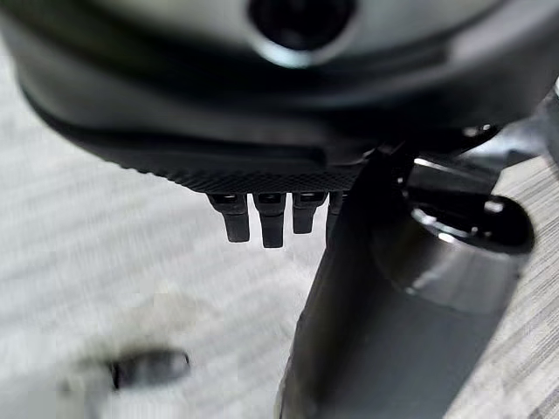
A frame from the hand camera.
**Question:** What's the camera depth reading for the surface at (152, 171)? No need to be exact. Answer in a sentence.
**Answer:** I'd say 8 centimeters.

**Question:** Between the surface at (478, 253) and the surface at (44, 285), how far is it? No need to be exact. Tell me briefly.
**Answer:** Just about 71 centimeters.

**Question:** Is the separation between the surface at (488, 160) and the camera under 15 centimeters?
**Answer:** Yep.

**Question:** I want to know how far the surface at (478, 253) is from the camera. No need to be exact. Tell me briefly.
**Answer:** Estimated at 5 centimeters.

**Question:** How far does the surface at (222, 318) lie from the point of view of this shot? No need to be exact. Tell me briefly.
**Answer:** Maybe 56 centimeters.

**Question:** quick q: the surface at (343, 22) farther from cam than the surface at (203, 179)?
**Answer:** Nope.

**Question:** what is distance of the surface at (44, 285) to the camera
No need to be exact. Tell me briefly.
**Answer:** About 52 centimeters from the camera.

